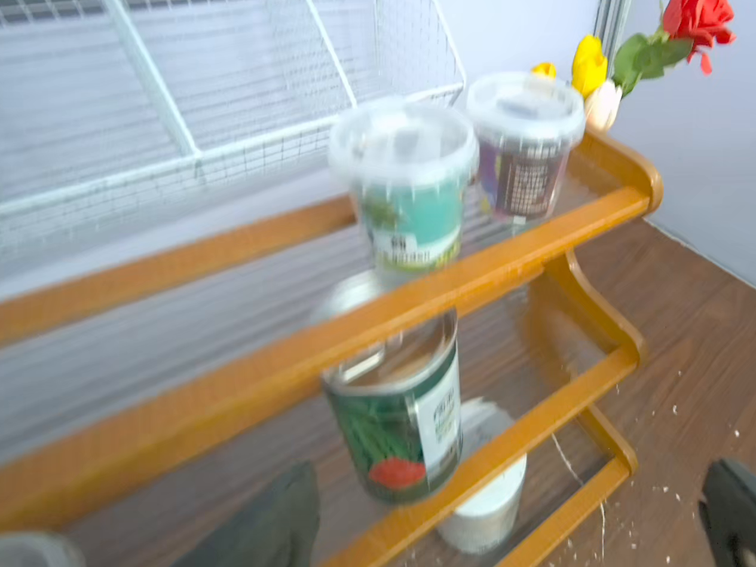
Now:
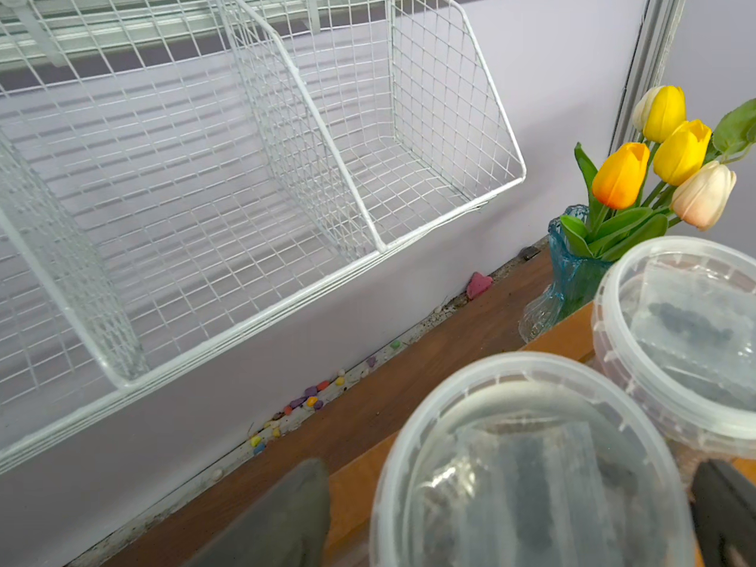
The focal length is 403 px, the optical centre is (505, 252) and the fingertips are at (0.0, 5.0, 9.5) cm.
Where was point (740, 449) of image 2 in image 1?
[521, 144]
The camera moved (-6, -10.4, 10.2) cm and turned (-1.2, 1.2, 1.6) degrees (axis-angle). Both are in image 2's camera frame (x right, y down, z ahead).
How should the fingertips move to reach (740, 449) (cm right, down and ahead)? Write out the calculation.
Match in image 1: (521, 144)
Lens distortion: small, but non-square pixels can throw off triangulation
Estimated depth ≈ 10.6 cm
Right of the camera ≈ 6.2 cm
Down from the camera ≈ 4.9 cm
From the fingertips = (right, down, depth) - fingertips = (6.2, 4.9, 10.6) - (0.0, 5.0, 9.5) = (6.2, -0.1, 1.1) cm
Between the fingers? no
